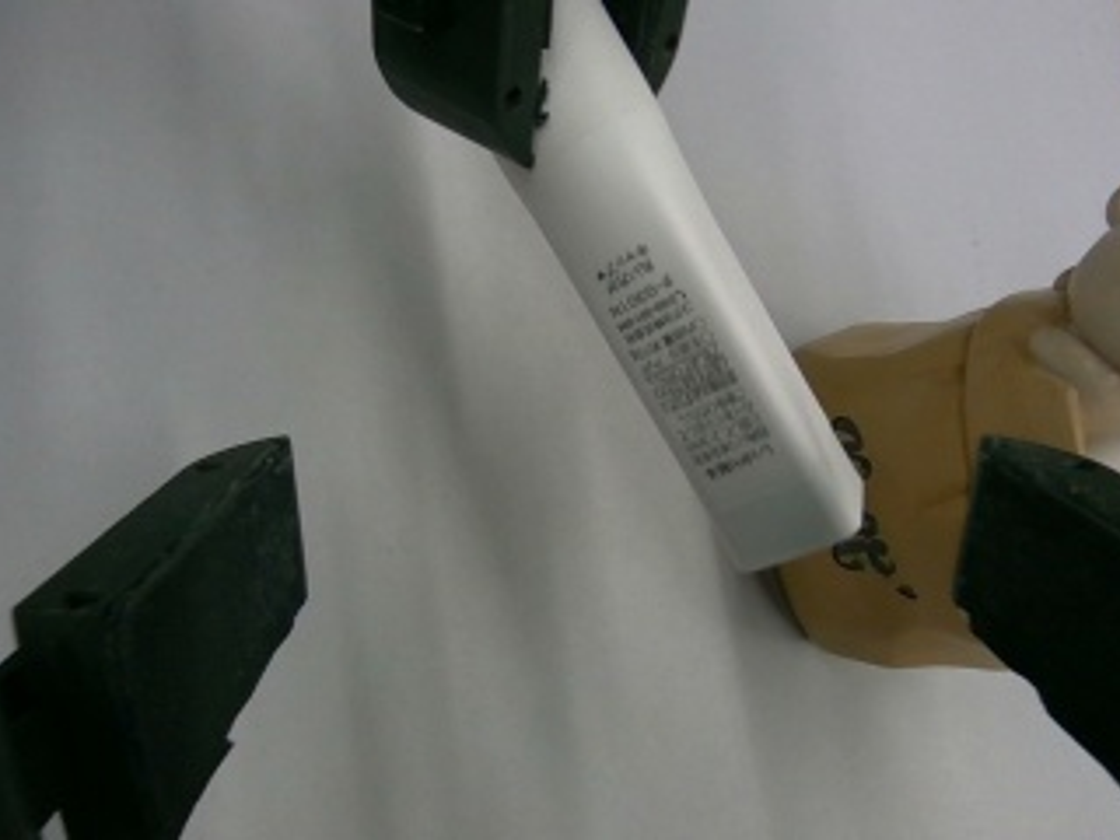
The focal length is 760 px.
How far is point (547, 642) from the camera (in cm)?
15.5
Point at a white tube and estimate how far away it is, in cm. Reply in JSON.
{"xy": [607, 190], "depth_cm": 10.1}
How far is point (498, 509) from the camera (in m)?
0.156
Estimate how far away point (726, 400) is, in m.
0.107
